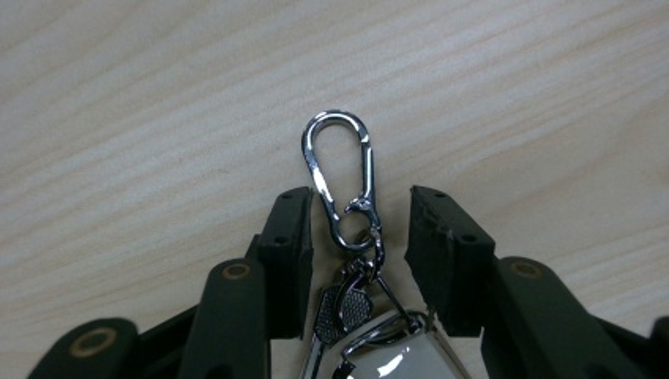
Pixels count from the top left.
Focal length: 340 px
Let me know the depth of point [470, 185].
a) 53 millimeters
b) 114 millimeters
b) 114 millimeters
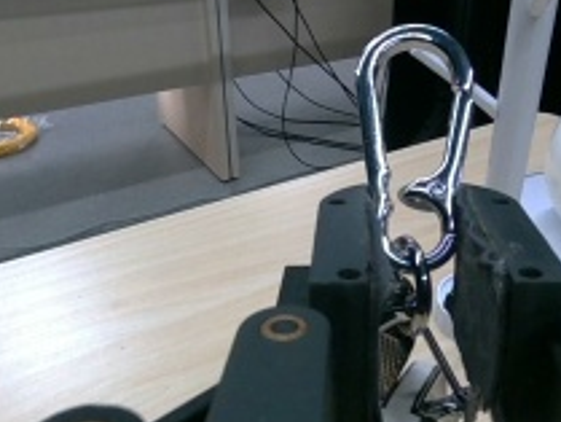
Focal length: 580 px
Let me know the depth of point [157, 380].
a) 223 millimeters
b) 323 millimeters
b) 323 millimeters
